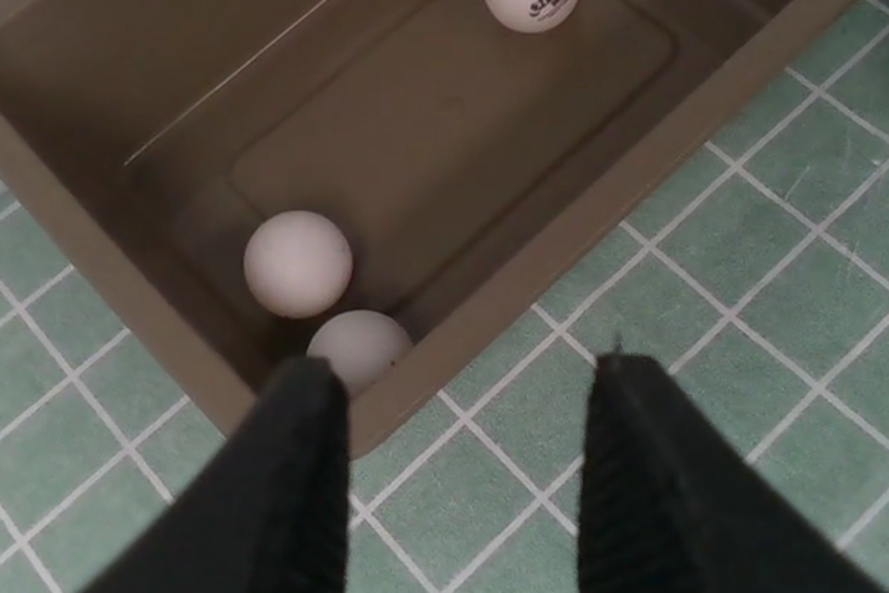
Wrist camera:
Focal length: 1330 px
### Taking x to grow rightward, would the offset dx = x_centre - x_object for the ball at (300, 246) be negative or positive?
positive

### Of the two sideways gaps around the ball, is the gap to the left border the larger one?
no

### With 12 o'clock as straight ahead, which is closer to the direction of the olive-brown plastic box at (248, 62) for a viewer in front of the camera looking back at it: 3 o'clock or 9 o'clock?
3 o'clock

### Which of the ball or the olive-brown plastic box at (248, 62) would leave less free room in a box after being packed?
the olive-brown plastic box

### Would the claim that the olive-brown plastic box at (248, 62) is larger than the ball be incorrect for the real objects?
no

